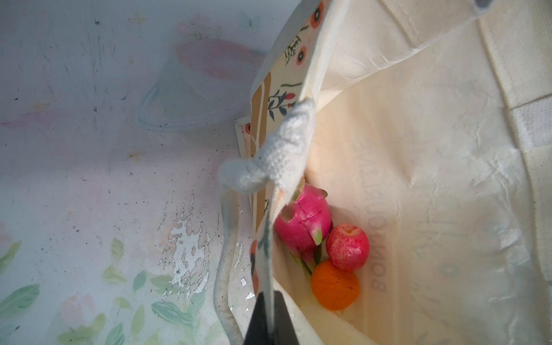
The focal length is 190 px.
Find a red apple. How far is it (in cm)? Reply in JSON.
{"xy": [348, 246], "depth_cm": 24.0}
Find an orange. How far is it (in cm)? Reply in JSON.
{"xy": [334, 284], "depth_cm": 23.4}
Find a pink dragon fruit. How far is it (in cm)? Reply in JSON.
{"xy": [301, 220], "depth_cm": 24.5}
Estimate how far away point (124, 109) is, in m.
0.300
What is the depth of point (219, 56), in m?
0.356
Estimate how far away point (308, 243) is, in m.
0.258
